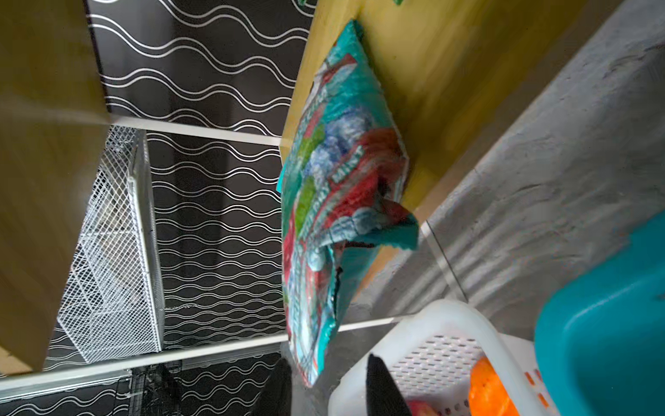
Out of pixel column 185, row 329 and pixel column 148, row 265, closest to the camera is pixel column 148, row 265.
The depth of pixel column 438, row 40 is 0.115 m.
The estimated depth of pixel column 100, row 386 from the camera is 0.756 m.
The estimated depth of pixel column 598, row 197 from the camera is 0.199 m.
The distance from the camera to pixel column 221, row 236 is 0.559 m.
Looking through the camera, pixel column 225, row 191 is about 0.482 m away.
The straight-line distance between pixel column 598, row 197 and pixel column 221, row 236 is 0.539 m.
